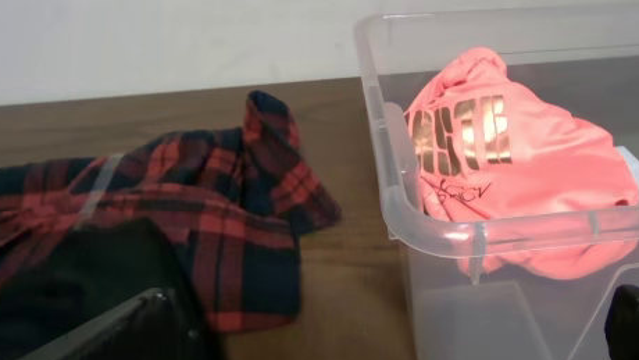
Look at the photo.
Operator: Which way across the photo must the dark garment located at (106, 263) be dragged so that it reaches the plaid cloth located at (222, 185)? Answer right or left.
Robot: right
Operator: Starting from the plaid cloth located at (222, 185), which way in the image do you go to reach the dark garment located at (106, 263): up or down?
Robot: down
